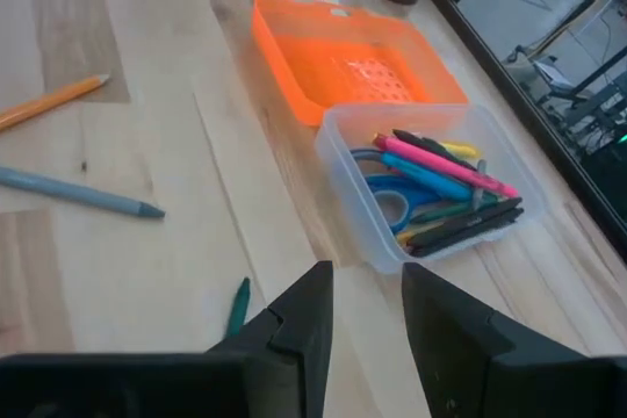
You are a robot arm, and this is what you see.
what in-plane offset gets the end effector aligned with the tray at pixel (344, 145) in the wrist cam view
Report lengths in centimeters.
0.4 cm to the left, 0.5 cm up
Exercise: find the lateral displacement from the fingertips to the green pen at pixel (238, 308). Report lengths in centimeters.
6.4 cm to the left
How far ahead of the fingertips, along the gripper's axis, is the tray at pixel (344, 145)? Report lengths in centimeters.
16.8 cm
wrist camera: gripper needs up or down to point at the green pen at pixel (238, 308)?
down
How far should the end effector advance along its axis to be level with the green pen at pixel (238, 308)? Report lengths in centimeters.
8.2 cm
